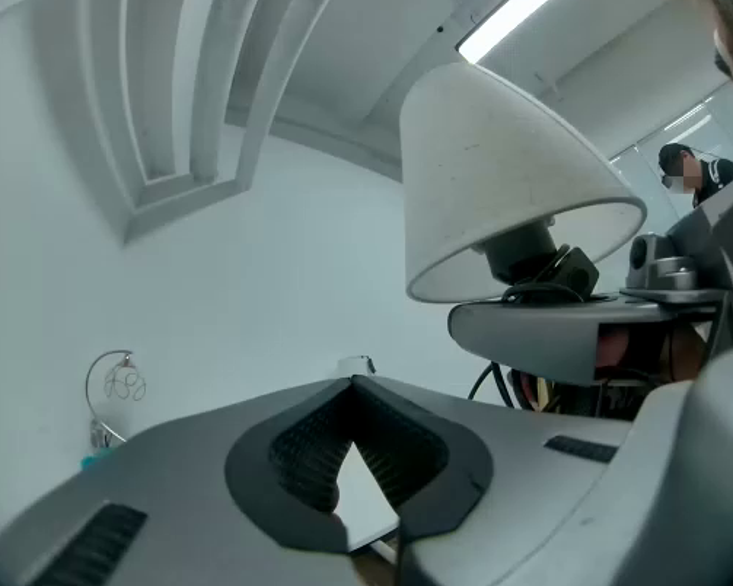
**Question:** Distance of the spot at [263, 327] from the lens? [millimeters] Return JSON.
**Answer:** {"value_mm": 905}

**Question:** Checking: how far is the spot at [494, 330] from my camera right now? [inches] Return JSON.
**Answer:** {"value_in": 4}

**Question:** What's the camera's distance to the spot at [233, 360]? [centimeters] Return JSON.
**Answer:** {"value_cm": 80}

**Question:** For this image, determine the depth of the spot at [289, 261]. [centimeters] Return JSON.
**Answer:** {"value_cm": 105}

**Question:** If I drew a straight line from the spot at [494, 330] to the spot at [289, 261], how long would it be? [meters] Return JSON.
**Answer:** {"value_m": 1.07}

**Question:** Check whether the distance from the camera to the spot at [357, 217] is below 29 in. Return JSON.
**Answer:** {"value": false}

